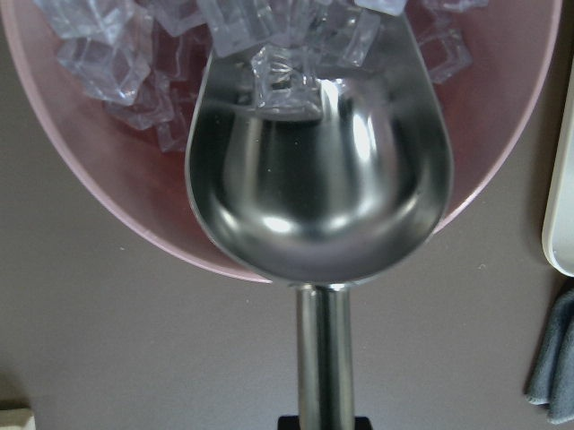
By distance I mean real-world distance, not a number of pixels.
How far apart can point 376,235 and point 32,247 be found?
0.625ft

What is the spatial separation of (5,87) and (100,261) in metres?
0.103

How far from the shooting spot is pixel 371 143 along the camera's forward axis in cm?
17.9

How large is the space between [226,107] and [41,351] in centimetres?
18.6

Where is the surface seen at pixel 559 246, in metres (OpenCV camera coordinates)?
(0.198, 0.024, 0.303)

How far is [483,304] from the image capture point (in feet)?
1.008

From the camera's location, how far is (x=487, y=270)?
301 mm

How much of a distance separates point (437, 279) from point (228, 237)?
0.617 ft

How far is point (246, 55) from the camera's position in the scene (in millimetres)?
188

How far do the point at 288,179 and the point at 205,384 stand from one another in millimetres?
170

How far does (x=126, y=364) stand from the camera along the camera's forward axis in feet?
0.848

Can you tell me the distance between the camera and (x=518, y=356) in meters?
0.326

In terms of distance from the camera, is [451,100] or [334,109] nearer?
[334,109]

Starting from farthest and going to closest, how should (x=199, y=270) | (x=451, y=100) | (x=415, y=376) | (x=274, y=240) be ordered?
1. (x=415, y=376)
2. (x=199, y=270)
3. (x=451, y=100)
4. (x=274, y=240)

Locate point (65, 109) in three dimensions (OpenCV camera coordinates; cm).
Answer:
(-8.8, -4.1, 16.3)

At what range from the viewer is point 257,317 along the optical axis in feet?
0.888

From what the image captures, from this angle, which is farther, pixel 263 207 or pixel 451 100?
pixel 451 100

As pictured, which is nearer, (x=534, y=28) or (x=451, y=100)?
(x=534, y=28)

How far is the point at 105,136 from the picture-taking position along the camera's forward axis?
180 millimetres

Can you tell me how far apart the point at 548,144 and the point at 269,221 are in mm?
231

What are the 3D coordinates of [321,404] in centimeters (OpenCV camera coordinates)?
(0.9, 5.4, 11.7)

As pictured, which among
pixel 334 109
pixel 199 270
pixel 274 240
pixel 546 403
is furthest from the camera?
pixel 546 403

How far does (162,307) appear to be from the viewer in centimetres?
25.6
